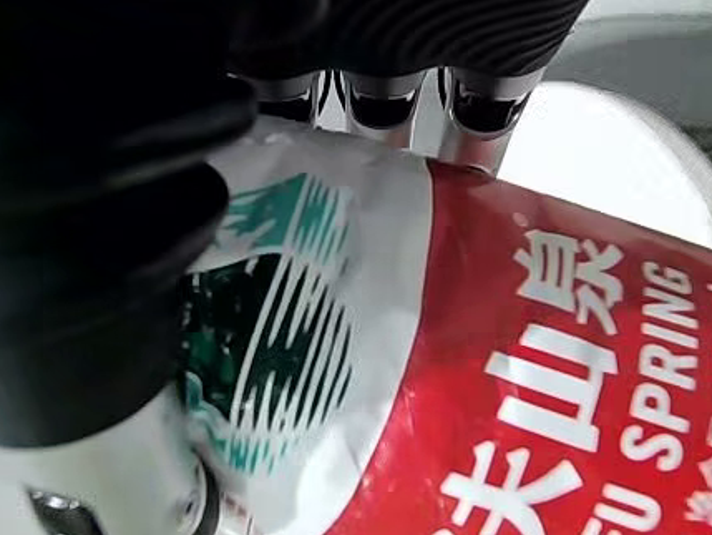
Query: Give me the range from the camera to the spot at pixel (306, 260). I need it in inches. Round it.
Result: 3 inches
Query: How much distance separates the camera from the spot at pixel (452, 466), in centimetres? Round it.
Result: 8 centimetres
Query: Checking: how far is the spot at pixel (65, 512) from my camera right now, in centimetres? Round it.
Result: 7 centimetres
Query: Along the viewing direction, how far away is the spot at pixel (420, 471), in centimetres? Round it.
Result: 8 centimetres
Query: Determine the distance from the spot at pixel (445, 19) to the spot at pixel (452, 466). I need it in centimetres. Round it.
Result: 6 centimetres
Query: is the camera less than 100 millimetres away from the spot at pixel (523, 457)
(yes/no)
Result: Yes
